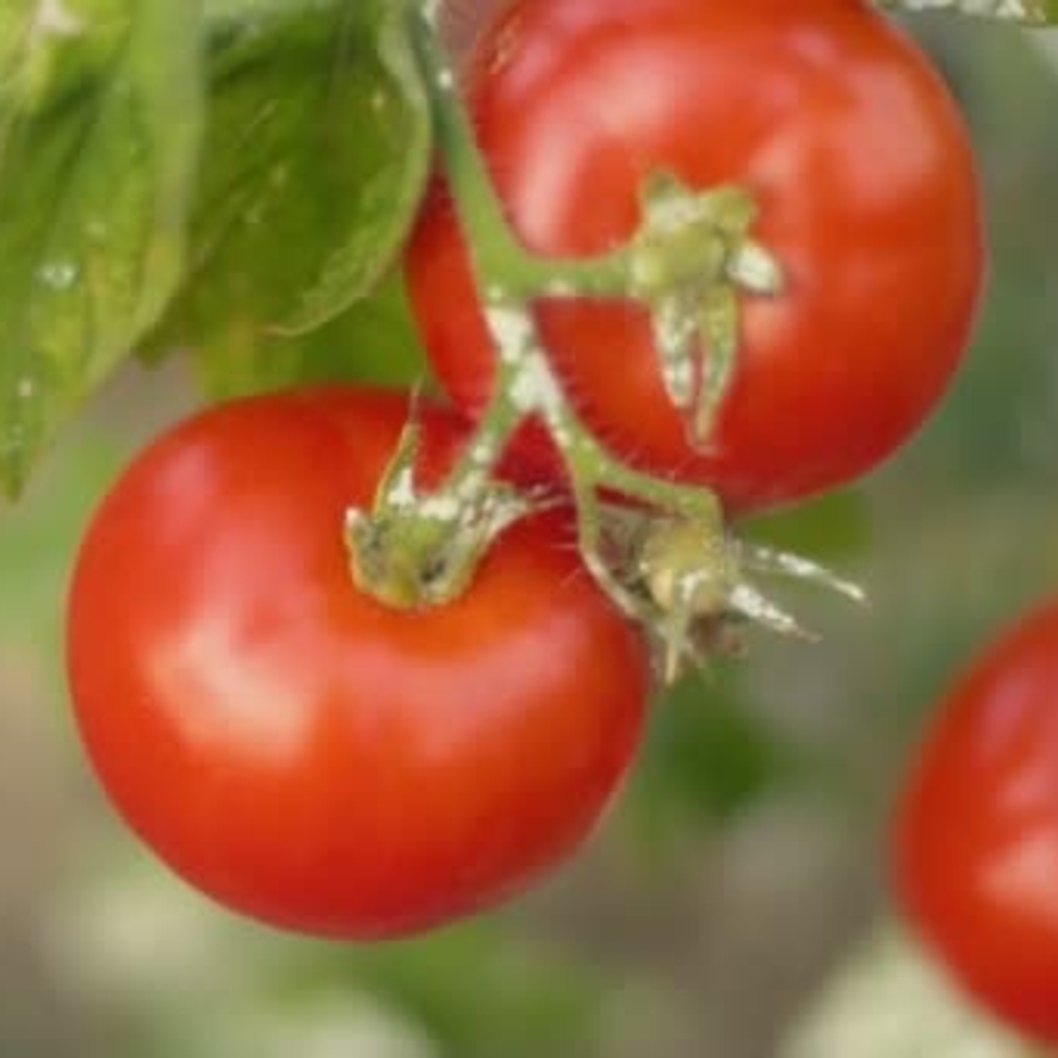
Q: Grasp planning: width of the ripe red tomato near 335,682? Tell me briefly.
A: Something like 6.5 centimetres.
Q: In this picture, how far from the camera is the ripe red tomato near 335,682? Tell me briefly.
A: The camera is 53.6 centimetres from the ripe red tomato near 335,682.
